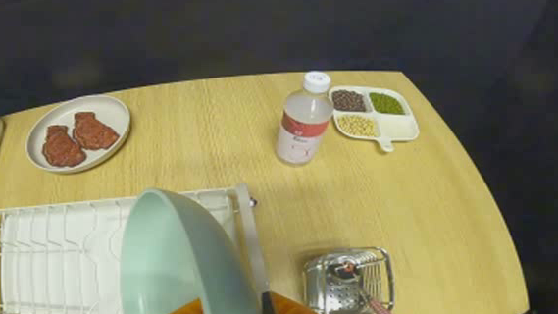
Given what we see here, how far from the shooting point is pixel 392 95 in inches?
22.85

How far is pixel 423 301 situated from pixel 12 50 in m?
0.871

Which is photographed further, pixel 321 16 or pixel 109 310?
pixel 321 16

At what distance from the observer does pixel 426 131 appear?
0.562 m

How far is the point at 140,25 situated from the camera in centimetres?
48.4

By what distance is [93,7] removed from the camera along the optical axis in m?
0.426

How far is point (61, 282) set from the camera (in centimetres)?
33.5

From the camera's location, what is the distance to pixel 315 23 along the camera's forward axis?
21.72 inches

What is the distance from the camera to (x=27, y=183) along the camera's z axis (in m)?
0.411

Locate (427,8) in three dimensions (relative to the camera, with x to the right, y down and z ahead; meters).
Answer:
(0.311, -0.351, 0.541)

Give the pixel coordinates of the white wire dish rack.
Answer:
(38,280)

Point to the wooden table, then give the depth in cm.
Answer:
[205, 146], 48.8 cm

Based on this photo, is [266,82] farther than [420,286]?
Yes

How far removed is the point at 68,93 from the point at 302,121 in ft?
1.623

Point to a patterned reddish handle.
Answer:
(380, 309)

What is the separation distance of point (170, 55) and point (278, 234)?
41.2 cm

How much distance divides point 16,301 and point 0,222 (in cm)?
15.3

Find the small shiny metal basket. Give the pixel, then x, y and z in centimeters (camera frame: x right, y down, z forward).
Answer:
(350, 283), at (9.3, 17.3, 36.0)

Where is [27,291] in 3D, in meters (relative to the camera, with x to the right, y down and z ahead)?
(-0.353, 0.214, 0.314)

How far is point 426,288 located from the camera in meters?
0.406
